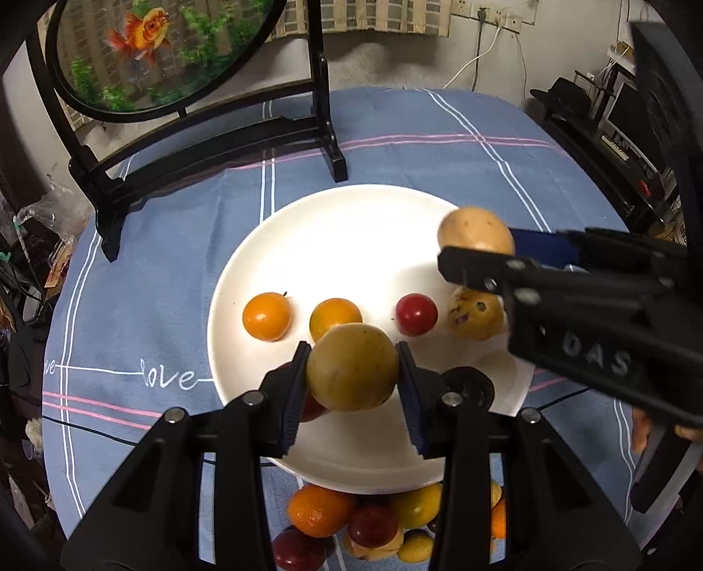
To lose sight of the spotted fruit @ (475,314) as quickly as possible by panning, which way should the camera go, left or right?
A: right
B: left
B
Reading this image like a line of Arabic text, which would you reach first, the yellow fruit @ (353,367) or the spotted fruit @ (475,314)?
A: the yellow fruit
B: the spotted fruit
B
